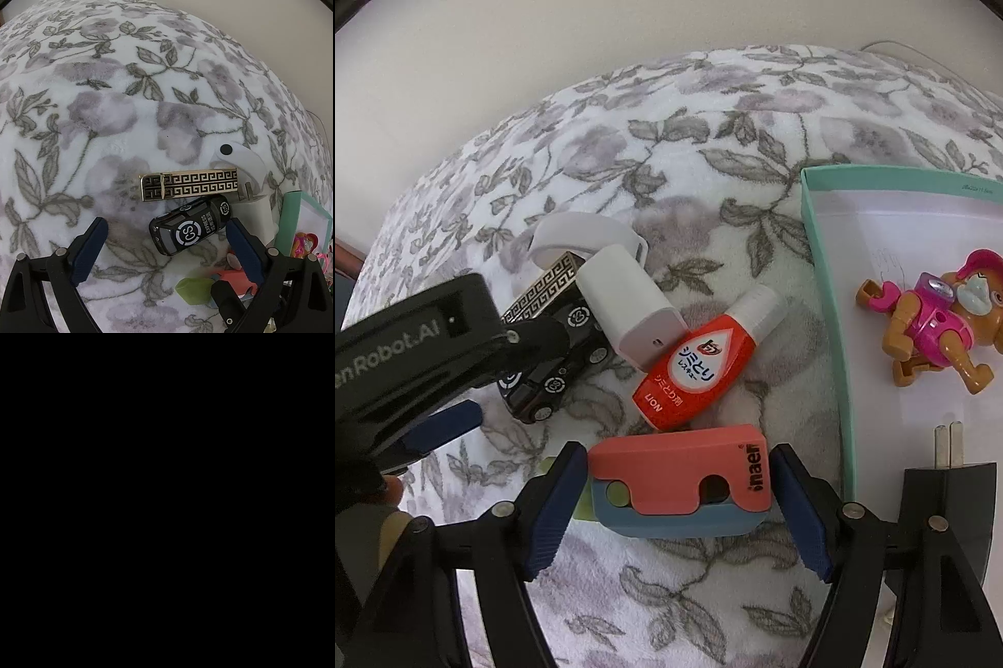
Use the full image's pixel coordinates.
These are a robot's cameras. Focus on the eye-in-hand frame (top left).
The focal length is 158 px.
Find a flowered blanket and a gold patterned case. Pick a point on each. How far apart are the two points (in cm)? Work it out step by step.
Flowered blanket: at (89, 128), depth ≈ 12.2 cm
Gold patterned case: at (189, 187), depth ≈ 11.9 cm
Offset in the image plane ≈ 9.8 cm
Depth offset = 12.2 − 11.9 = 0.3 cm
Straight-line distance = √(offset in the image plane² + depth offset²) = √(9.8² + 0.3²) = 9.8 cm
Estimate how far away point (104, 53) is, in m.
0.137
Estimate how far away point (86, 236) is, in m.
0.083
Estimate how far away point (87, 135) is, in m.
0.121
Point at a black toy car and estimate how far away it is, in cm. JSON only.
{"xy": [189, 228], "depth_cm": 10.6}
